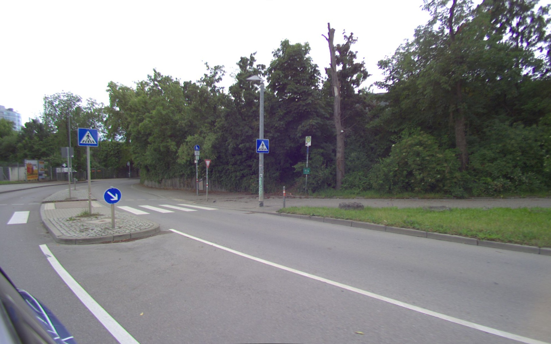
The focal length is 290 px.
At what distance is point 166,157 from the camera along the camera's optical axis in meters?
27.3

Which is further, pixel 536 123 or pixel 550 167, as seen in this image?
pixel 536 123

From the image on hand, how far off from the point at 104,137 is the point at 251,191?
122 feet

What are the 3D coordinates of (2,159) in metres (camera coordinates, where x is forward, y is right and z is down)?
(59.48, -55.89, -2.41)

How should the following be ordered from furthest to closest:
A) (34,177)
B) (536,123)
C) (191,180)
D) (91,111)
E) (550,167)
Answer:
(91,111) > (34,177) > (191,180) > (536,123) > (550,167)

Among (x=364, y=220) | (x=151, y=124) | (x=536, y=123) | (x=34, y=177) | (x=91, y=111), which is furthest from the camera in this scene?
(x=91, y=111)

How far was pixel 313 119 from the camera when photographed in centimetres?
1645

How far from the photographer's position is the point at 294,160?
22.4 m

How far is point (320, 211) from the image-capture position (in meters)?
10.2

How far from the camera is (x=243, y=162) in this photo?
2064cm

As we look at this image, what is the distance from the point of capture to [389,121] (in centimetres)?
1721

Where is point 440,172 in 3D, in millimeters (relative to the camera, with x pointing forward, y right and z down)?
(13653, 8062, 60)

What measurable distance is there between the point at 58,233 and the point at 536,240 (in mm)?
10921

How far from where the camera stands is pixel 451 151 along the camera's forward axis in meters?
14.1

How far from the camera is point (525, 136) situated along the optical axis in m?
13.5

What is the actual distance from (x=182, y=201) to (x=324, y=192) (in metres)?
9.52

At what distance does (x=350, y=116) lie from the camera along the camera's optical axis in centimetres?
2053

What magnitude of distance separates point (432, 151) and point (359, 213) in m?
7.02

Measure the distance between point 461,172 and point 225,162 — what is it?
48.2 feet

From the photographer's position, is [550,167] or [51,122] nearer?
[550,167]

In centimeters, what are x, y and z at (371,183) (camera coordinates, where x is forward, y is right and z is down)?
(1516, 532, 65)

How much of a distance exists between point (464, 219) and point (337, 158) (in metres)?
10.5
